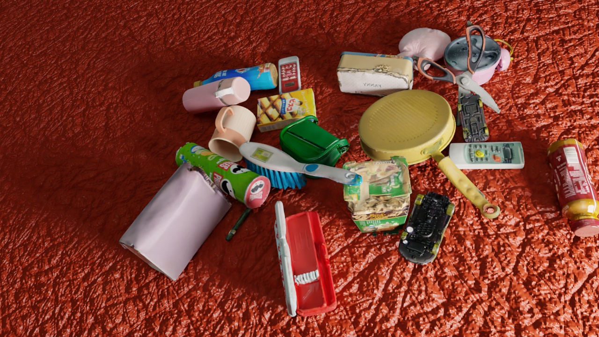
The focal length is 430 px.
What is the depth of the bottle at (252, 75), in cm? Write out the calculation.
Edge pixels: (194, 82), (277, 76)
True span parallel to the image plane ≈ 21.6 cm
Span in pixels = √((277 − 194)² + (82 − 76)²) = 83 px
Distance from the camera = focal length × true span ÷ span in pixels = 430 × 21.6 ÷ 83 = 111.9 cm
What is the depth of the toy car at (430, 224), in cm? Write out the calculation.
Edge pixels: (439, 194), (412, 262)
True span parallel to the image plane ≈ 13.3 cm
Span in pixels = √((439 − 412)² + (262 − 194)²) = 73 px
Distance from the camera = focal length × true span ÷ span in pixels = 430 × 13.3 ÷ 73 = 78.3 cm
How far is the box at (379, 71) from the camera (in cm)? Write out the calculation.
Edge pixels: (336, 71), (413, 78)
True span parallel to the image plane ≈ 17.8 cm
Span in pixels = √((413 − 336)² + (78 − 71)²) = 77 px
Distance from the camera = focal length × true span ÷ span in pixels = 430 × 17.8 ÷ 77 = 99.4 cm
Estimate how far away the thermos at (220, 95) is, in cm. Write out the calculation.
Edge pixels: (182, 103), (250, 86)
True span parallel to the image plane ≈ 16.7 cm
Span in pixels = √((250 − 182)² + (103 − 86)²) = 70 px
Distance from the camera = focal length × true span ÷ span in pixels = 430 × 16.7 ÷ 70 = 102.6 cm
